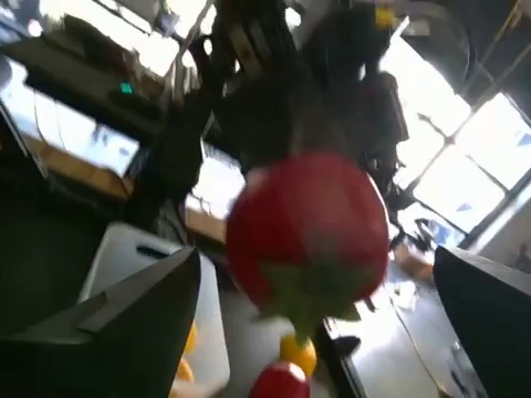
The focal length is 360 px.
Query: For a student exercise: find the displacement, in the gripper frame, from the fingertips to the tomato at pixel (281, 383).
(A) 2.2 centimeters left, 29.3 centimeters down and 22.1 centimeters forward (B) 2.2 centimeters left, 29.3 centimeters up and 22.1 centimeters forward (C) 2.2 centimeters right, 29.3 centimeters down and 22.1 centimeters forward (D) 2.2 centimeters right, 29.3 centimeters up and 22.1 centimeters forward
Result: (A)
